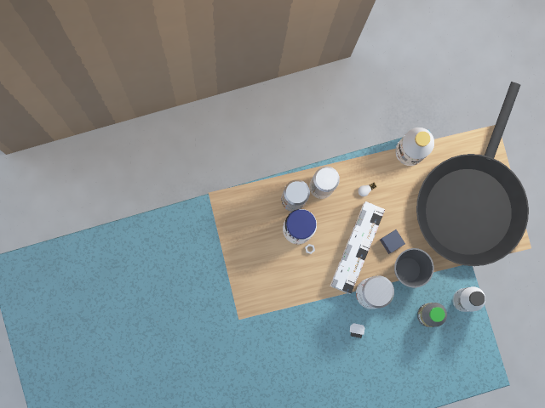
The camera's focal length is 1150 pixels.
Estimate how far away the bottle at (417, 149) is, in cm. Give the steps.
Real size ≈ 6.1 cm
Opposite edges: (404, 136), (425, 157)
Size in the image = √((425 − 404)² + (157 − 136)²) = 30 px
Distance = focal length × real size / size in the image = 1150 × 6.1 / 30 = 233.8 cm
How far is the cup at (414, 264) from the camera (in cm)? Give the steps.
Real size ≈ 8.3 cm
Opposite edges: (414, 248), (414, 286)
Size in the image = 286 − 248 = 38 px
Distance = focal length × real size / size in the image = 1150 × 8.3 / 38 = 251.2 cm
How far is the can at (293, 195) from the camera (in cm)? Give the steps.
Real size ≈ 5.0 cm
Opposite edges: (283, 190), (305, 201)
Size in the image = √((305 − 283)² + (201 − 190)²) = 25 px
Distance = focal length × real size / size in the image = 1150 × 5.0 / 25 = 230.0 cm
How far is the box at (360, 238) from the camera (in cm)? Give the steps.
Real size ≈ 19.5 cm
Opposite edges: (340, 290), (374, 205)
Size in the image = √((374 − 340)² + (290 − 205)²) = 92 px
Distance = focal length × real size / size in the image = 1150 × 19.5 / 92 = 243.8 cm
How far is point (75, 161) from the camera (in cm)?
322.3
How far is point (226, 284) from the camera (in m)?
2.450
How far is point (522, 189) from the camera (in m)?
2.450
